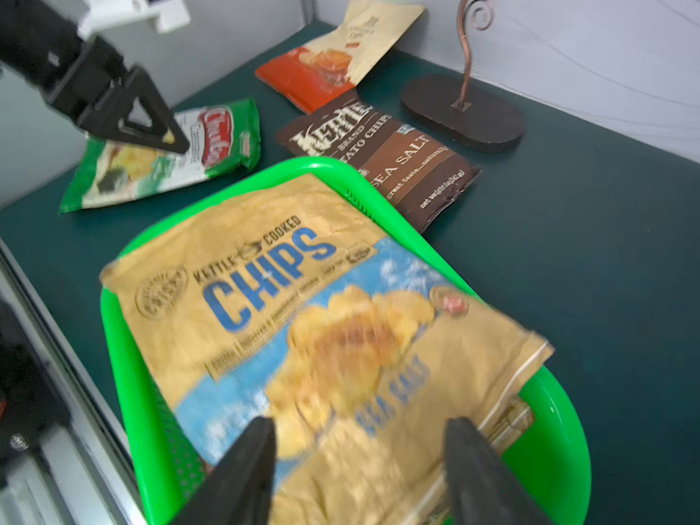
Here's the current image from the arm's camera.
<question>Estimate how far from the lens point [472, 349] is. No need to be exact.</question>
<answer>In camera coordinates, point [472, 349] has a depth of 21 centimeters.</answer>
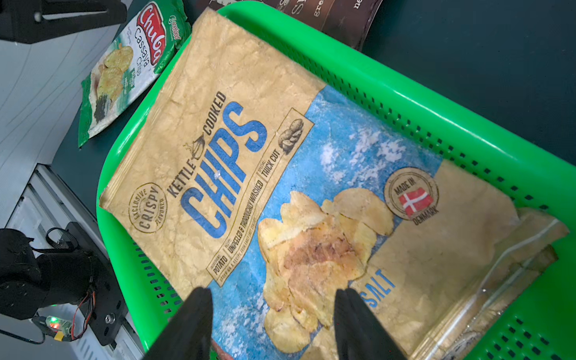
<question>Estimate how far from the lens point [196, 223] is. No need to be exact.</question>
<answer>In camera coordinates, point [196, 223] has a depth of 24 centimeters.</answer>
